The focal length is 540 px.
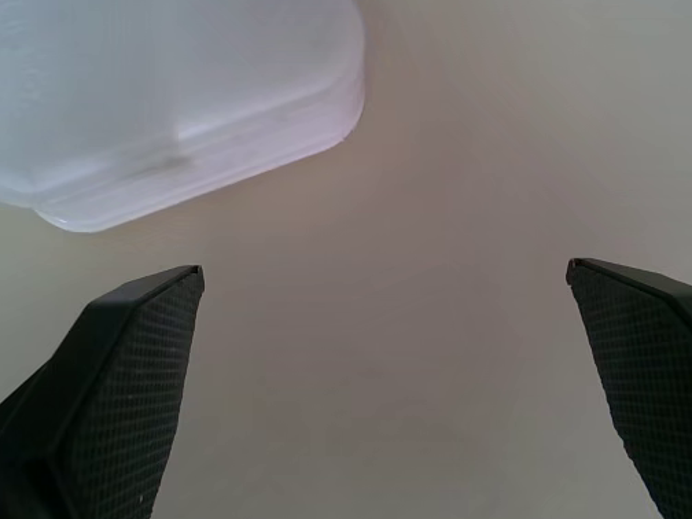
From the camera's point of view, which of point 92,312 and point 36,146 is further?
point 36,146

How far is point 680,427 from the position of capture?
70 millimetres

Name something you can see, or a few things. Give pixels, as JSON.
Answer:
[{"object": "box", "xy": [133, 54]}]

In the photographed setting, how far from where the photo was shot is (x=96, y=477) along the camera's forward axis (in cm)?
6.2

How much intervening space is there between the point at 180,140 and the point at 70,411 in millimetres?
68

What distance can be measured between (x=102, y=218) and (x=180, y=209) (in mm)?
19

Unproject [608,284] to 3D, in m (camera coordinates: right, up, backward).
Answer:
(0.042, -0.004, -0.087)

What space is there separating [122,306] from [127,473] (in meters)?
0.021

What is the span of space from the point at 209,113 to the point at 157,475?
6.9 cm

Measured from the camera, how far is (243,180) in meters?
0.145

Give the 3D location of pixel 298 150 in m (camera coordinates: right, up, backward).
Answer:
(-0.012, 0.028, -0.138)

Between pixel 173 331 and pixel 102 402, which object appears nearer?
pixel 102 402

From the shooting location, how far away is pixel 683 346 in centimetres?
6.9

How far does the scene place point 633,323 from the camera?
3.14 inches

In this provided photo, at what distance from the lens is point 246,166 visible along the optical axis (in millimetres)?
135

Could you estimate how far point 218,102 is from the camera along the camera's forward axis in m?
0.112

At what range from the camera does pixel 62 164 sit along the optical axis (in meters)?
0.111
